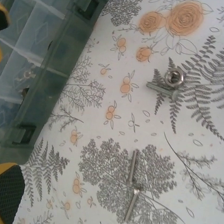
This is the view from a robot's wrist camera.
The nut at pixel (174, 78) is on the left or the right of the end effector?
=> right
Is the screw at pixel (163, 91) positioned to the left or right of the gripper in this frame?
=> right
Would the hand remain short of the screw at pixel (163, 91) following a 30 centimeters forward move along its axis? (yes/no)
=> no
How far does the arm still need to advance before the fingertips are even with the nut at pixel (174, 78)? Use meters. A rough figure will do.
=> 0.13
